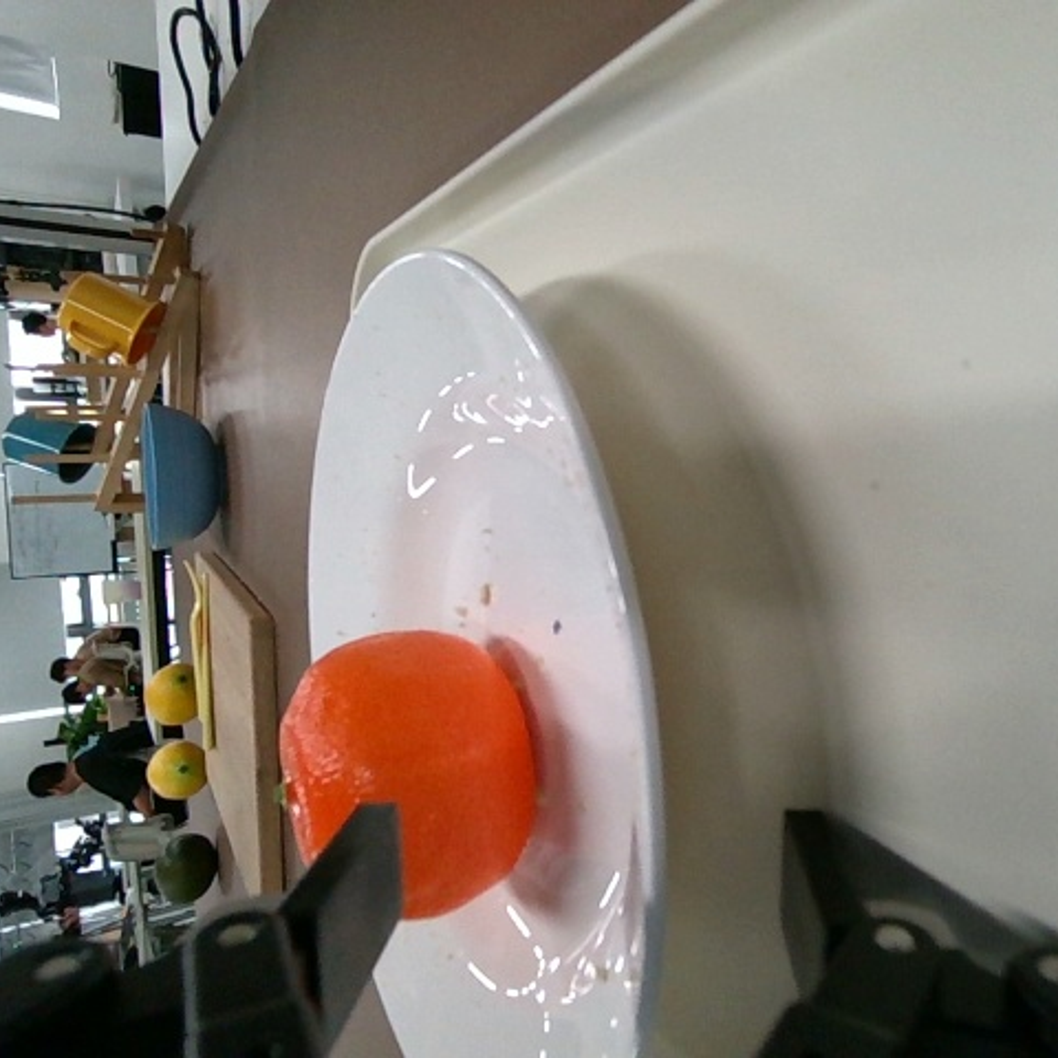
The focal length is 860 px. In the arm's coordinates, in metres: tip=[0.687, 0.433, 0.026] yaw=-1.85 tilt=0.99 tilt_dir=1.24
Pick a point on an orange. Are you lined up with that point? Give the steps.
Orange: pixel (408, 717)
Spot straight below the gripper: (692, 816)
Error right in the picture: about -0.057 m
Error up in the picture: about 0.015 m
Picture right, in the arm's axes = (cos(yaw), sin(yaw)) = (cos(-1.85), sin(-1.85)) = (-0.276, -0.961)
Picture up, in the arm's axes = (-sin(yaw), cos(yaw)) = (0.961, -0.276)
Move = error right * picture right + error up * picture up = -0.057 * (-0.276, -0.961) + 0.015 * (0.961, -0.276) = (0.030, 0.051) m
New position = tip + move = (0.687, 0.433) + (0.030, 0.051) = (0.717, 0.484) m
Distance to move = sqrt(0.030^2 + 0.051^2) = 0.059 m
Lined up (within 0.02 m)? 0.059 >= 0.02, so no
